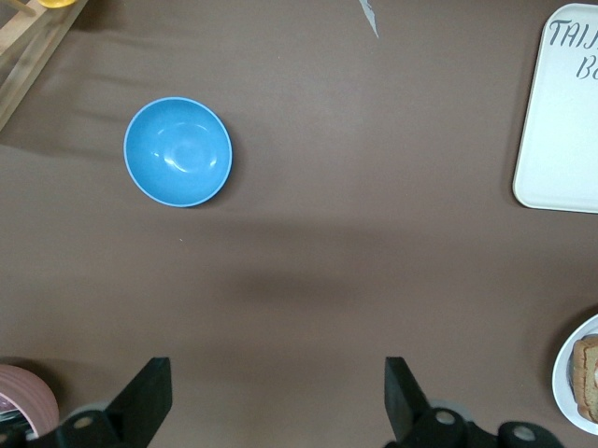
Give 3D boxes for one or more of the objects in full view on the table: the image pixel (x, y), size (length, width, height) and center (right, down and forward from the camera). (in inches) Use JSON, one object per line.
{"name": "blue bowl", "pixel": [177, 151], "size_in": [5.3, 5.1, 1.8], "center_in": [-6.1, -3.7, 19.0]}

